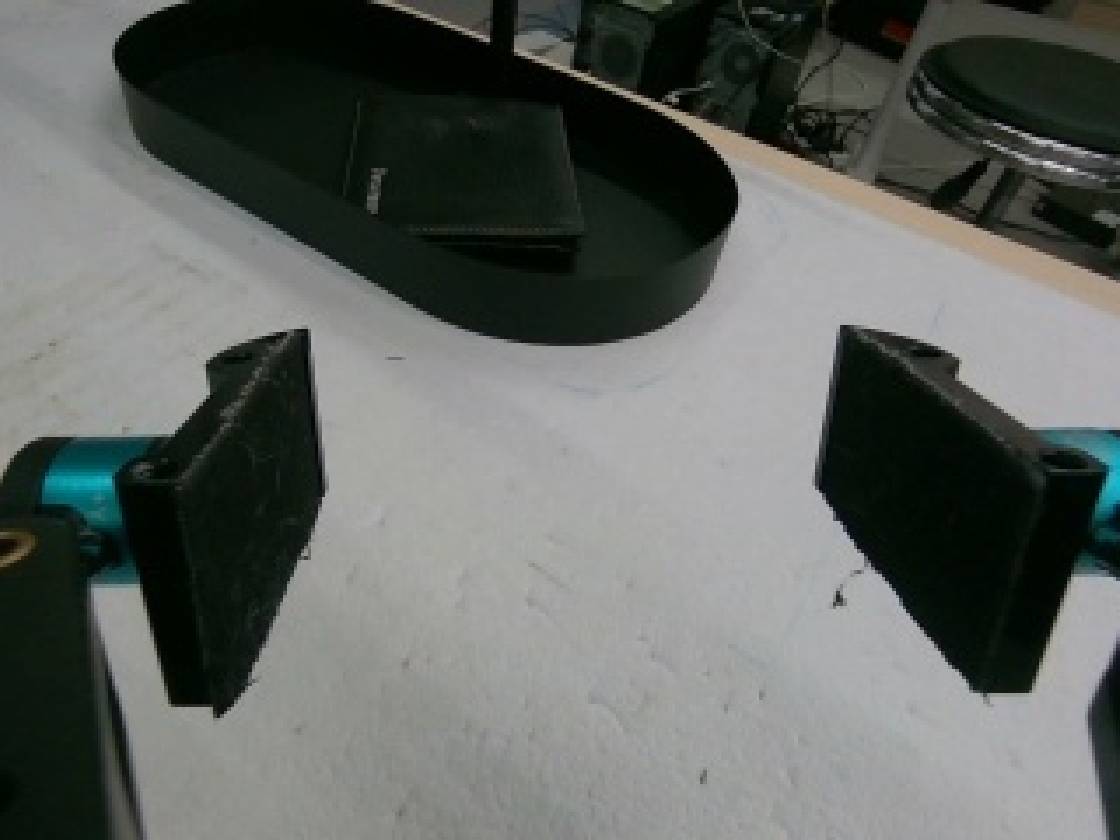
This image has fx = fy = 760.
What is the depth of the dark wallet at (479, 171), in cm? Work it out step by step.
True size ≈ 9.3 cm
Edge pixels: (348, 166), (572, 176)
Size in the image = √((572 − 348)² + (176 − 166)²) = 224 px
Depth = focal length × true size ÷ size in the image = 760 × 9.3 ÷ 224 = 31.6 cm
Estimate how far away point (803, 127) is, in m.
1.84
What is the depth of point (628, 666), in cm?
18.6
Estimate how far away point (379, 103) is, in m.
0.35
